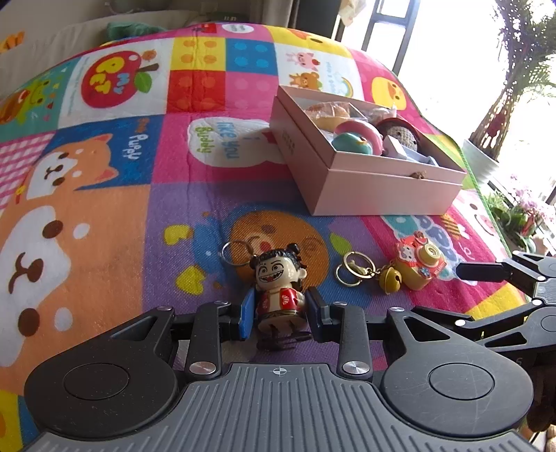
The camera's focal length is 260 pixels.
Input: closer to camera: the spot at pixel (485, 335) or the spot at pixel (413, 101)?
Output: spot at pixel (485, 335)
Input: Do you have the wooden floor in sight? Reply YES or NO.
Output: NO
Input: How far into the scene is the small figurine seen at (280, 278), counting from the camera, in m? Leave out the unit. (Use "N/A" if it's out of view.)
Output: 0.139
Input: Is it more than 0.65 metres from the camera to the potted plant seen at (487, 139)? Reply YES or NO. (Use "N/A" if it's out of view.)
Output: YES
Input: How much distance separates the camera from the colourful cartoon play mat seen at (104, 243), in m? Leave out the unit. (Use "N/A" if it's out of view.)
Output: 0.168
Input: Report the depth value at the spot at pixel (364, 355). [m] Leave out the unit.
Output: 0.066
